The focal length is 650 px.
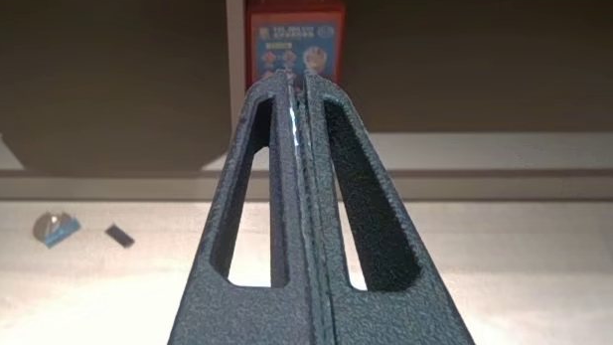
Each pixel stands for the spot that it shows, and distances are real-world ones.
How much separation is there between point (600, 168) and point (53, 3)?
958mm

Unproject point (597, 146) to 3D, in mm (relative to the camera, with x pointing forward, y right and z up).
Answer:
(1001, 426, 41)

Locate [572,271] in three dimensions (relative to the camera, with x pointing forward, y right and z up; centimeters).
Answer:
(94.1, 36.2, -13.3)

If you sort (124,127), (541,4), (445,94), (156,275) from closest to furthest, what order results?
(156,275), (124,127), (445,94), (541,4)

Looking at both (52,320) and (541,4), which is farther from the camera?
(541,4)

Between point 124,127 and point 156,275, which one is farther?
point 124,127

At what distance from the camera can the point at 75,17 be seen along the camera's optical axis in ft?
3.725

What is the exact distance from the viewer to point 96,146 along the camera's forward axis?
0.948 metres

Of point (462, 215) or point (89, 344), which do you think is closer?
point (89, 344)

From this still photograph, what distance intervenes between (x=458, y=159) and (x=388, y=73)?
0.661ft

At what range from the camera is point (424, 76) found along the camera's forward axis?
1078 millimetres

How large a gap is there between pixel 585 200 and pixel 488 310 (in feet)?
0.860

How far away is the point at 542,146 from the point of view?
3.264 feet

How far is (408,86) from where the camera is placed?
3.484 feet

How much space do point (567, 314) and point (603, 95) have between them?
37.6cm

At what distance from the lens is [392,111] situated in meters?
1.023

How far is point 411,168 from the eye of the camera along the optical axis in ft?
3.124

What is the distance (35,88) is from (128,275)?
0.363m

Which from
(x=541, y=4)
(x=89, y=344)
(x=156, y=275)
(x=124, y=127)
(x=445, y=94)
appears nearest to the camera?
(x=89, y=344)

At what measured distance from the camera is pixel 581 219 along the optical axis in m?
1.002

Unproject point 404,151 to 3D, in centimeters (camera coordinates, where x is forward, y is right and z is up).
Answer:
(97.4, 14.3, 3.3)

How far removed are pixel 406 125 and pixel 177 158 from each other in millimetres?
351

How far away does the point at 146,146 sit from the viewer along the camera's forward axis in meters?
0.953
